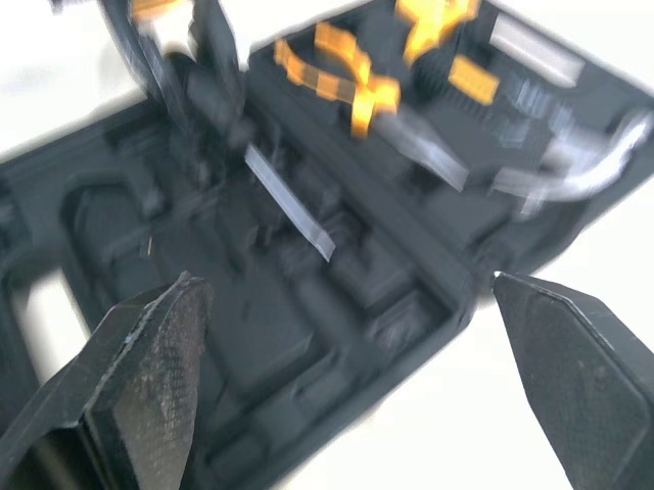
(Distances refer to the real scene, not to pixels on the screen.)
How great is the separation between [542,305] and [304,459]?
0.413 ft

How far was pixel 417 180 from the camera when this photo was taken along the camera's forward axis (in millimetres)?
233

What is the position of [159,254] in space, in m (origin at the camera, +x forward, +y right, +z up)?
(0.220, -0.091, -0.006)

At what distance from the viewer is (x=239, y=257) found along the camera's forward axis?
21.3 cm

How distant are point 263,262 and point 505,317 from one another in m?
0.140

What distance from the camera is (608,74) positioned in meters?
0.264

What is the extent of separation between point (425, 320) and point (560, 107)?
16.9cm

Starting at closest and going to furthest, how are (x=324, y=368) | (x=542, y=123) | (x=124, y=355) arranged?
(x=124, y=355) < (x=324, y=368) < (x=542, y=123)

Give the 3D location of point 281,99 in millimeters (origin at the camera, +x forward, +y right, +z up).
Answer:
(257, -29, 92)

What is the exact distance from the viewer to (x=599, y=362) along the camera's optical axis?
0.062 meters

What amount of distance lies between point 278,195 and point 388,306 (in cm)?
8.7

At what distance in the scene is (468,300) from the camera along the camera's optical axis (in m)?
0.192

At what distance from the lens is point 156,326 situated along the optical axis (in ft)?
0.222

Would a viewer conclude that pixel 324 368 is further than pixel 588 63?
No

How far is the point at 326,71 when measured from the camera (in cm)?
27.2

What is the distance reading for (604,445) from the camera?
61 millimetres

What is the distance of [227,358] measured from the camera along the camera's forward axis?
0.620ft

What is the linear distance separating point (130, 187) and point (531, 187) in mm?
230

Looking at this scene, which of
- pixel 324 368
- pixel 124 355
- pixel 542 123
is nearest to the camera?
pixel 124 355

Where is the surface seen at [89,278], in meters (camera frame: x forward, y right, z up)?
(0.203, -0.120, -0.017)

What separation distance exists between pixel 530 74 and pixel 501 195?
10.3 cm

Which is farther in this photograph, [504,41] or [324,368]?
[504,41]
